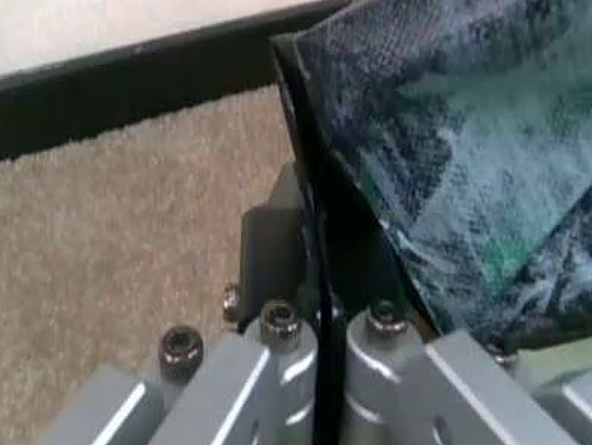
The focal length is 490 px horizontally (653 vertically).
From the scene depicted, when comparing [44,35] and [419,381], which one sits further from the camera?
[44,35]

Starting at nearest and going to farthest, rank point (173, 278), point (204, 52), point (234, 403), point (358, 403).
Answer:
point (234, 403), point (358, 403), point (173, 278), point (204, 52)

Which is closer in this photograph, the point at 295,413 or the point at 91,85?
the point at 295,413

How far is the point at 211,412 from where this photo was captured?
72 mm

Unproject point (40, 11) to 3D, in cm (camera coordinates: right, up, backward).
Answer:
(-17.2, 10.6, -31.4)

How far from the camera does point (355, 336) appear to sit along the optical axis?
0.094 m

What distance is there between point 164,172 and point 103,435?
1.007ft

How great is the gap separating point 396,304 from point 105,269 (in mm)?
255

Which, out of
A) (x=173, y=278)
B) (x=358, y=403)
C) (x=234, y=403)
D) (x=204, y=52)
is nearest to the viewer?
(x=234, y=403)

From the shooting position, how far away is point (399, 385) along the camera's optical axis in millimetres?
88

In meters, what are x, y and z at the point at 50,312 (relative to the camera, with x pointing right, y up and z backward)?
(-0.149, -0.041, -0.290)

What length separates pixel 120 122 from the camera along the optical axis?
0.379 metres

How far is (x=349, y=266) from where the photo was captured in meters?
0.108

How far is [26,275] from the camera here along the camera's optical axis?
0.987ft

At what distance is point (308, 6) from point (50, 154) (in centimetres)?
23.2

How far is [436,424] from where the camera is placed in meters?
0.081

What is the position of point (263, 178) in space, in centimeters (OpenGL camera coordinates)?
(-2.5, 2.5, -37.6)

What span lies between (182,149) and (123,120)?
5.1 centimetres

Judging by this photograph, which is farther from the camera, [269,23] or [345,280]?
[269,23]

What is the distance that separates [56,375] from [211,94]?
0.694 feet

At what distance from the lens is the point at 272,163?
387mm

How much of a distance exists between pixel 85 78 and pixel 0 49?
0.190 ft

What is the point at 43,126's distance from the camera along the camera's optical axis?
35.0 centimetres
